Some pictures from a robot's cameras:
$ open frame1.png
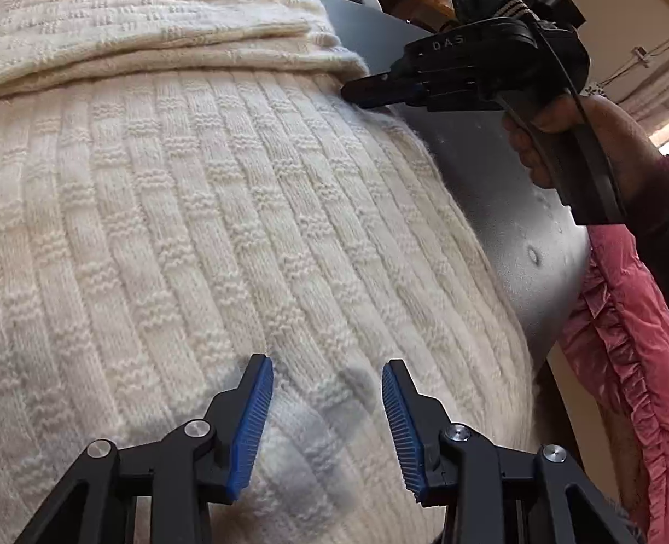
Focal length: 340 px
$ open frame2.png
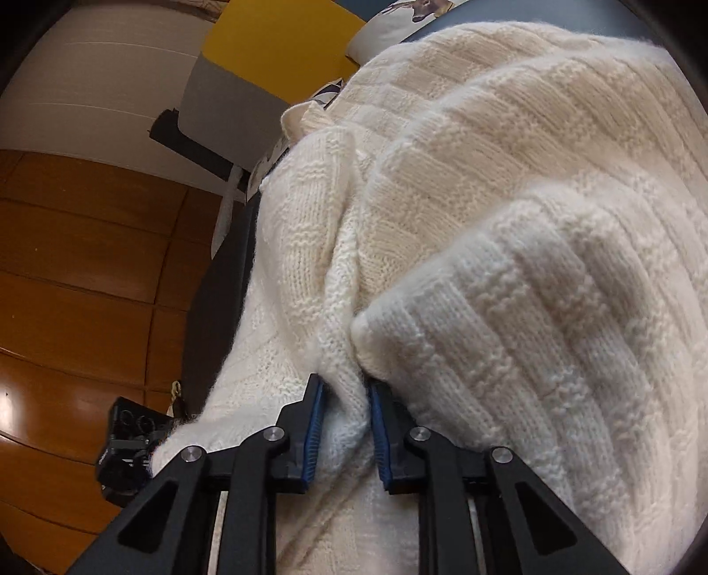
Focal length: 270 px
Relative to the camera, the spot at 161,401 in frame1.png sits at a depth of 0.099 metres.
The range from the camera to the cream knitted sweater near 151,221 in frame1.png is 0.120 metres.
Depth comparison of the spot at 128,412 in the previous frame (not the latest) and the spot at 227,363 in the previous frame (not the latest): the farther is the spot at 227,363 in the previous frame (not the latest).
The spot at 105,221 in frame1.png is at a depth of 0.109 metres.
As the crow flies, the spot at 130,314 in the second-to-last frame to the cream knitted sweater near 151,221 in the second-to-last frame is 0.039 metres.
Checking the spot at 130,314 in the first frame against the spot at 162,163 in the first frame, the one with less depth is the spot at 130,314 in the first frame.
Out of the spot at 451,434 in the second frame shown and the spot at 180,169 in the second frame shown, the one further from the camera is the spot at 180,169 in the second frame shown.
